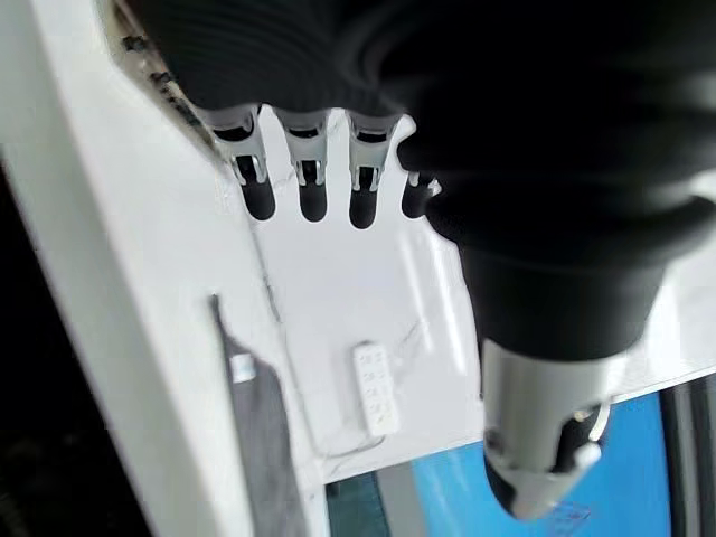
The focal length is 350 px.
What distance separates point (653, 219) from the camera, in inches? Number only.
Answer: 2
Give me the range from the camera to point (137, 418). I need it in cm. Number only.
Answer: 21
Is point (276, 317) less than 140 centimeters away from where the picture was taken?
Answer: Yes.
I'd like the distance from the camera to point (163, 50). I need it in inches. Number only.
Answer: 3
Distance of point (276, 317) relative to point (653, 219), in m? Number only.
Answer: 0.77
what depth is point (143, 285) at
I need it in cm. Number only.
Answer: 23
